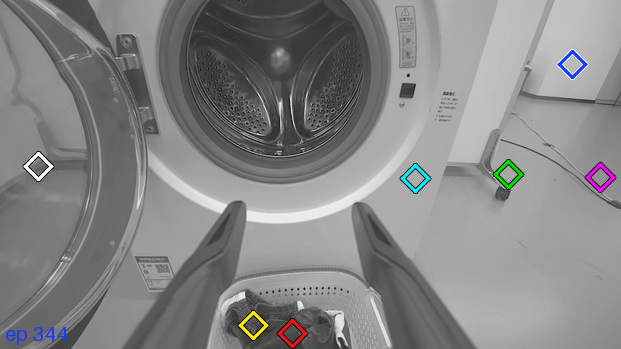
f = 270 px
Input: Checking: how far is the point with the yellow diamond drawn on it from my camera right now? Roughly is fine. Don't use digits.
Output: Forty-two centimetres.
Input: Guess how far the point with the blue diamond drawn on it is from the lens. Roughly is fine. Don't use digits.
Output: Two hundred forty-eight centimetres.
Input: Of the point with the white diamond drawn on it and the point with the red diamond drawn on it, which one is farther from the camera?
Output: The point with the red diamond drawn on it.
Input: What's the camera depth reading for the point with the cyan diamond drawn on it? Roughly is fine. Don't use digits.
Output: Forty-five centimetres.
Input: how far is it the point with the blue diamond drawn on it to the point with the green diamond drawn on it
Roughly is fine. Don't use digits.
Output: Two hundred thirty-six centimetres.
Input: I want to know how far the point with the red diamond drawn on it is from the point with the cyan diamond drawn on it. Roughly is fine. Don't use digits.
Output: Thirty-two centimetres.
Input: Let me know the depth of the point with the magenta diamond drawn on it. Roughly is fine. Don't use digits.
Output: One hundred twenty-three centimetres.
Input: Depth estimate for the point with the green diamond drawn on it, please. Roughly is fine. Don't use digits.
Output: One hundred nineteen centimetres.
